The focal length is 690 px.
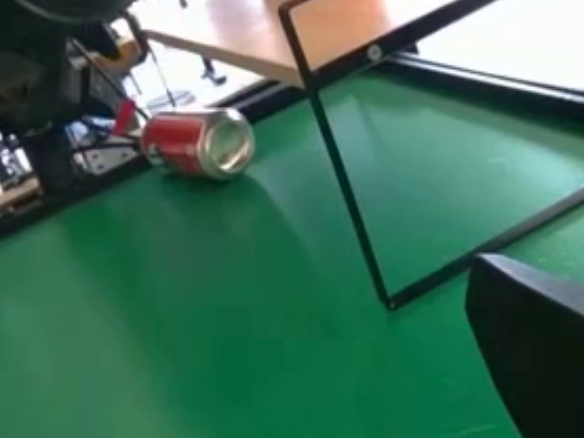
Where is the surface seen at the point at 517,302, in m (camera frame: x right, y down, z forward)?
(0.030, 0.011, 0.101)

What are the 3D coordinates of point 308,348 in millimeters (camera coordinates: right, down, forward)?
(8, 74, 403)

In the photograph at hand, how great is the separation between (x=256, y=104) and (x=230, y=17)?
0.23m

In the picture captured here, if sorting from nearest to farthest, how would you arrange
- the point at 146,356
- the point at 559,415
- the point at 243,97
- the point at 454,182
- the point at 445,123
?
the point at 559,415 < the point at 146,356 < the point at 454,182 < the point at 445,123 < the point at 243,97

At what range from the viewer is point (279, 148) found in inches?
27.00

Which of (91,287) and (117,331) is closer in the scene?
(117,331)

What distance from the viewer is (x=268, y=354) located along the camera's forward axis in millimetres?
408

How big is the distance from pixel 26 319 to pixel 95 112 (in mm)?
180

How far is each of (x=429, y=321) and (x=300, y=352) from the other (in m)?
0.07

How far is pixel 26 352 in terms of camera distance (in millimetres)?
495

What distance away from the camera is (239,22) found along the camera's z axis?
0.52m

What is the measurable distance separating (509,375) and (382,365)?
275 millimetres

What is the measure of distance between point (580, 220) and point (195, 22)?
350 mm

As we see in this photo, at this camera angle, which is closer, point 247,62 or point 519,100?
point 247,62

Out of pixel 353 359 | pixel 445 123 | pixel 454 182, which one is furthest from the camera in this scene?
pixel 445 123

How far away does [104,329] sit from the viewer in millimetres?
491

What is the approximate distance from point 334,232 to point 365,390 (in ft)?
0.55

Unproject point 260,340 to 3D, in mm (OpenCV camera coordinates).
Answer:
(-20, 73, 423)

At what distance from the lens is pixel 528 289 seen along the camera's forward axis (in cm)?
9.8

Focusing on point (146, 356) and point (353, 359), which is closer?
point (353, 359)

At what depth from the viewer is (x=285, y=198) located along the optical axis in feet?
1.91

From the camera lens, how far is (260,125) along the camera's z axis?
76.9 centimetres

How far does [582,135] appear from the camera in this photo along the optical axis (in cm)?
51.7
